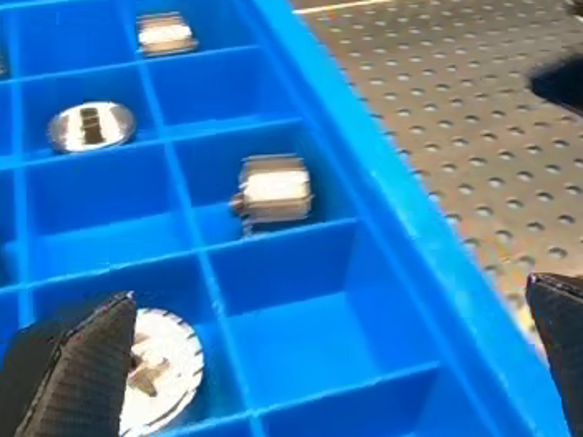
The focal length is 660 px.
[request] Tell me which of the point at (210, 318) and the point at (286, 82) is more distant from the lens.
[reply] the point at (286, 82)
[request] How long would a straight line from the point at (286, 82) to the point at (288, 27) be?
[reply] 2.7 centimeters
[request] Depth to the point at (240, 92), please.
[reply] 29.4 centimeters
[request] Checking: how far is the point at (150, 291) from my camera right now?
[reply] 20.1 centimeters
